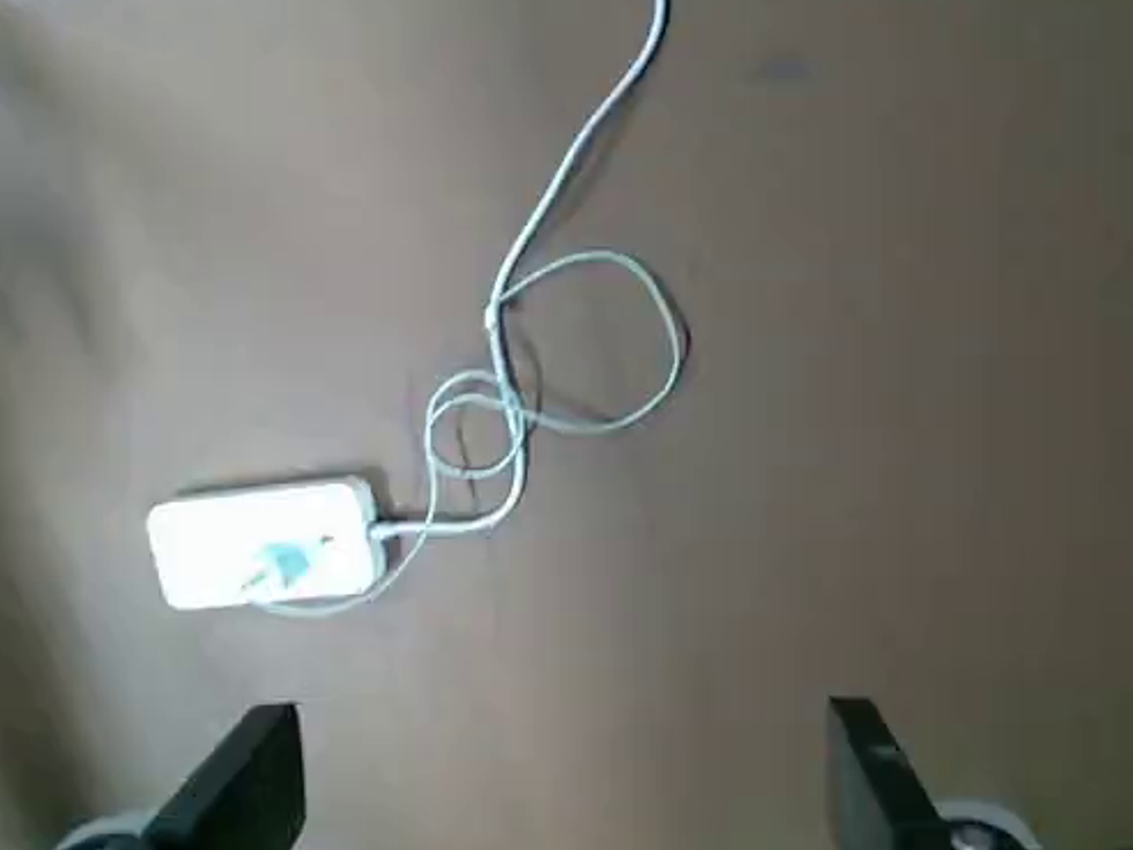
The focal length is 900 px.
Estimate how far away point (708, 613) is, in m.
0.70
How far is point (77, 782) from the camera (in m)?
0.81
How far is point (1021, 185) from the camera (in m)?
0.61
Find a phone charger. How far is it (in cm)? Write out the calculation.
Location: (279, 542)
Opposite edges: (259, 486), (272, 603)
Size in pixels = √((272 − 259)² + (603 − 486)²) = 118 px
True size ≈ 9.6 cm
Depth = focal length × true size / size in pixels = 900 × 9.6 / 118 = 73.2 cm
